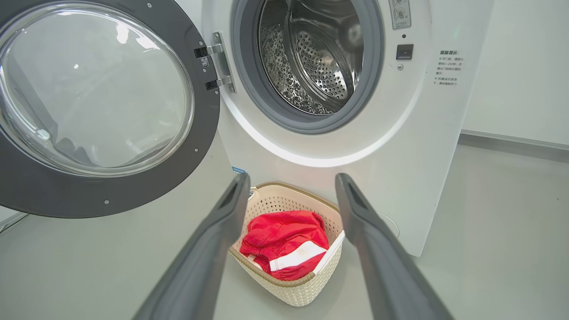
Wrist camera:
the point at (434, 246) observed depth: 59.1 cm
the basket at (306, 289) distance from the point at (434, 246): 40.0 cm
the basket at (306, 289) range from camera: 45.1 cm
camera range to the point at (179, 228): 82.2 cm
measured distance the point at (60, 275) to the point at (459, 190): 140.7 cm
